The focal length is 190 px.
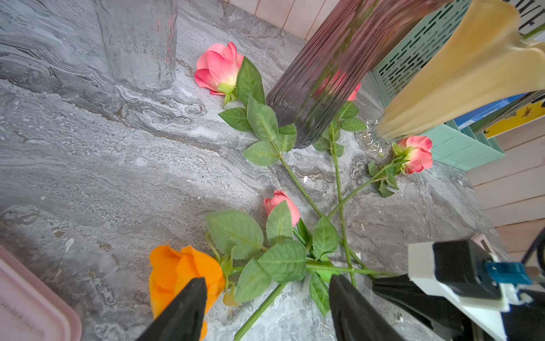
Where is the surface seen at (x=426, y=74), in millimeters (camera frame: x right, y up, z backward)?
(237, 140, -284)

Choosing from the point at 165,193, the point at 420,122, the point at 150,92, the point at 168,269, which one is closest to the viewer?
the point at 168,269

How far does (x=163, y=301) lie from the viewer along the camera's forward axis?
128mm

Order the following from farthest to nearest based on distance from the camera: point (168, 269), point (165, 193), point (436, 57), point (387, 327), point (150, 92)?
point (436, 57), point (150, 92), point (165, 193), point (168, 269), point (387, 327)

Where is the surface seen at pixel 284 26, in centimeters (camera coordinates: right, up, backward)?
(4.2, 34.4, -47.5)

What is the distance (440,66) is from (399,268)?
28.4 centimetres

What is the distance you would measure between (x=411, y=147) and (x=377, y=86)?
0.783 feet

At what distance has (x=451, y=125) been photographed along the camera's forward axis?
1.421ft

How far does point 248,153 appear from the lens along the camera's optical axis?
0.826 ft

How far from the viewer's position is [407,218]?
35.7 cm

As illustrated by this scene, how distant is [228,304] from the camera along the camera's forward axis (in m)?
0.178

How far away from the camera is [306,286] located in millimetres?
224

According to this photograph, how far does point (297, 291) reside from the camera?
21.7 cm

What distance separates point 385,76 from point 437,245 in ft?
1.656

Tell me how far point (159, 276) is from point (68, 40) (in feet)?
0.926

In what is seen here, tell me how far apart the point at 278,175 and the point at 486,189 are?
0.672m

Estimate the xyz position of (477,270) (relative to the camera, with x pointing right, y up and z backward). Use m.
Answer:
(0.143, -0.061, -0.129)

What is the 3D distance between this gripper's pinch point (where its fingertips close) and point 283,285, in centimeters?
12.4

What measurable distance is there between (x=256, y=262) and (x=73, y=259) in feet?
0.488

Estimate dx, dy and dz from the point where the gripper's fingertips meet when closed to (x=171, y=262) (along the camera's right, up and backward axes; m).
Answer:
(-0.070, -0.009, -0.043)

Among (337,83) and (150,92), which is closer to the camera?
(337,83)

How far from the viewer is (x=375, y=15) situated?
16.7 cm

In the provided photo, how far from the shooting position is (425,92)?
11.26 inches

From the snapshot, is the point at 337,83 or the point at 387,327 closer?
the point at 387,327

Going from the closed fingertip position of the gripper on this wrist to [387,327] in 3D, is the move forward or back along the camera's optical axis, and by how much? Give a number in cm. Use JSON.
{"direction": "back", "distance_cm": 3.4}

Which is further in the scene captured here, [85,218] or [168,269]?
[85,218]

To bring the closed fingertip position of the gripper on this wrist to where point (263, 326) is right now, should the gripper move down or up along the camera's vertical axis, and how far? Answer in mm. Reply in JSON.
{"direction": "down", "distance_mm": 91}
